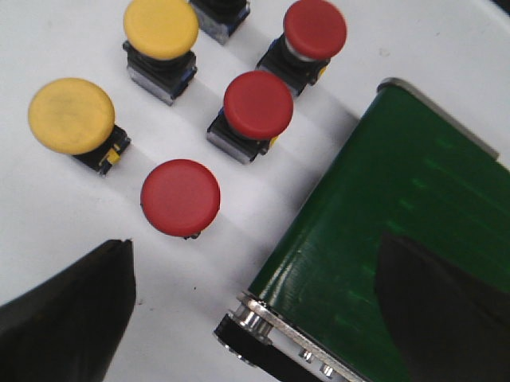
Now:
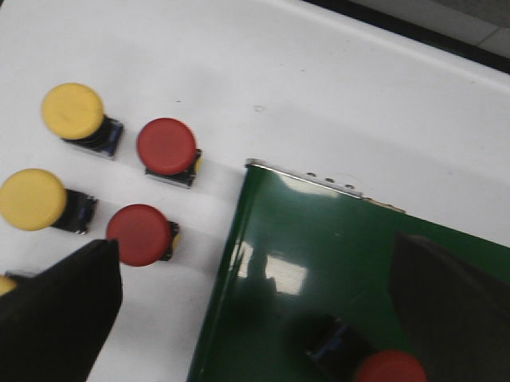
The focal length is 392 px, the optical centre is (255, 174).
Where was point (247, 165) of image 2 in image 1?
[385, 84]
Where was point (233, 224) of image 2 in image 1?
[351, 140]
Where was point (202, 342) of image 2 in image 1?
[286, 248]
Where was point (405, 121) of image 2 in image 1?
out of view
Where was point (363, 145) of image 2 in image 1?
[475, 130]
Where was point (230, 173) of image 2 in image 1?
[335, 105]
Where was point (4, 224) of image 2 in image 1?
[91, 64]
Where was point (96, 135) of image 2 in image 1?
out of view
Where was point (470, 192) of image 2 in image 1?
out of view
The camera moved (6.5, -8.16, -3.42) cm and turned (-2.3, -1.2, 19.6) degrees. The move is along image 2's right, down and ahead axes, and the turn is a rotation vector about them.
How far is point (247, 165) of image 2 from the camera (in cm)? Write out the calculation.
Match in image 1: (385, 84)
Lens distortion: small
Without the rotation = (385, 84) rotated by (2.3, 1.2, -19.6) degrees = (354, 26)
Disparity in y = 26 − 165 = -139 px
Pixels from centre = 26 − 174 = -148 px
Depth = (focal length × move down − pixels from centre × move ahead) ÷ disparity = (392 × (-8.16) − (-148) × (-3.42)) ÷ (-139) = (-3198.72 − 506.16) ÷ (-139) = -3704.88 ÷ (-139) = 26.7 cm
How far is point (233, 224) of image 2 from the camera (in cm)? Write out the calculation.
Match in image 1: (351, 140)
Lens distortion: small
Without the rotation = (351, 140) rotated by (2.3, 1.2, -19.6) degrees = (340, 92)
Disparity in y = 92 − 224 = -132 px
Pixels from centre = 92 − 174 = -82 px
Depth = (focal length × move down − pixels from centre × move ahead) ÷ disparity = (392 × (-8.16) − (-82) × (-3.42)) ÷ (-132) = (-3198.72 − 280.44) ÷ (-132) = -3479.16 ÷ (-132) = 26.4 cm
